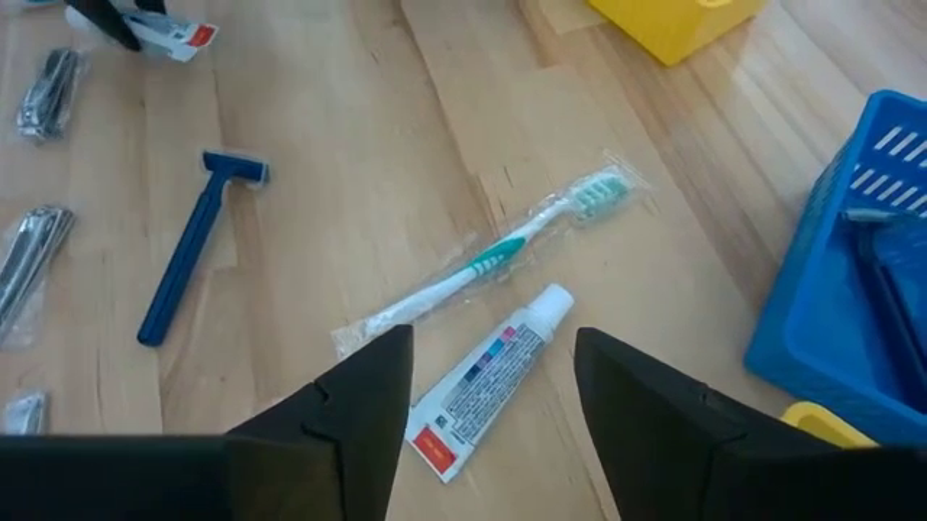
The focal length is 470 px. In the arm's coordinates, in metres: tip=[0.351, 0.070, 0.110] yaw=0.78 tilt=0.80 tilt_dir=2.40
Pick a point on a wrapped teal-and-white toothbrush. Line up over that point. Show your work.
Wrapped teal-and-white toothbrush: pixel (493, 261)
Where the gripper would land: (496, 409)
Offset right in the picture: about 0.000 m
Offset up in the picture: about 0.076 m
Picture right, in the arm's axes = (cos(yaw), sin(yaw)) = (cos(0.78), sin(0.78)) = (0.711, 0.703)
Picture up, in the arm's axes = (-sin(yaw), cos(yaw)) = (-0.703, 0.711)
Move = offset right * picture right + offset up * picture up = 0.000 * (0.711, 0.703) + 0.076 * (-0.703, 0.711) = (-0.053, 0.054) m
Target = tip + move = (0.351, 0.070) + (-0.053, 0.054) = (0.298, 0.124) m
Length of the move = sqrt((-0.053)^2 + 0.054^2) = 0.076 m
Lined up already (within 0.02 m)? 0.076 >= 0.02, so no
